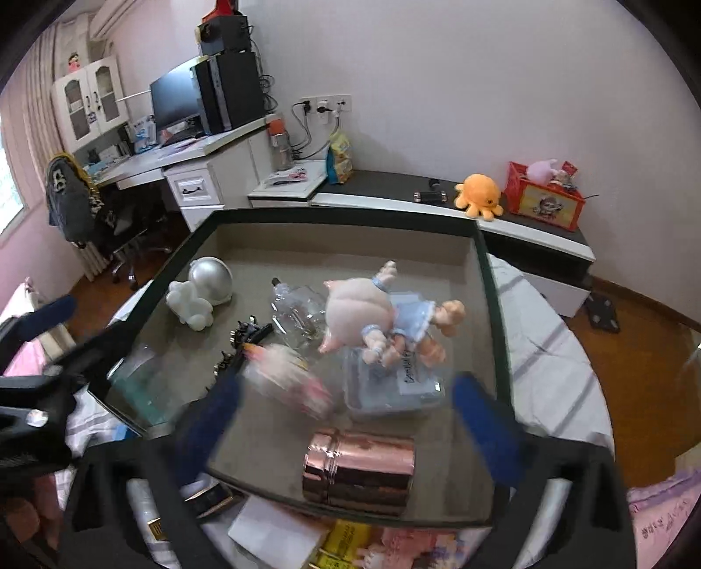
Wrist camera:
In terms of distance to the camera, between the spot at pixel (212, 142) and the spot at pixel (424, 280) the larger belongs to the spot at pixel (212, 142).
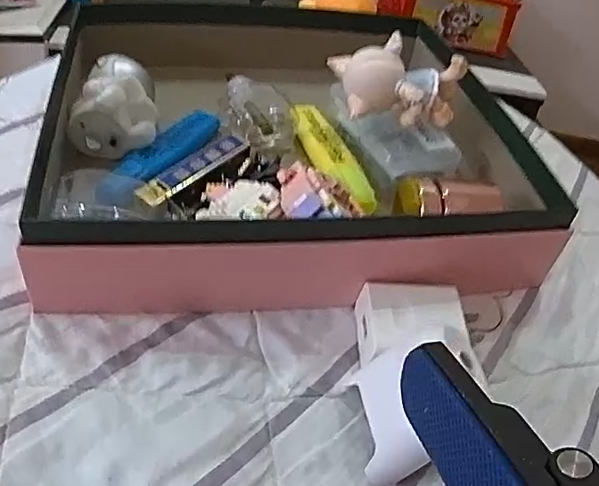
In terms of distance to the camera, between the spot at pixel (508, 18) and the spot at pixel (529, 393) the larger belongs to the spot at pixel (508, 18).
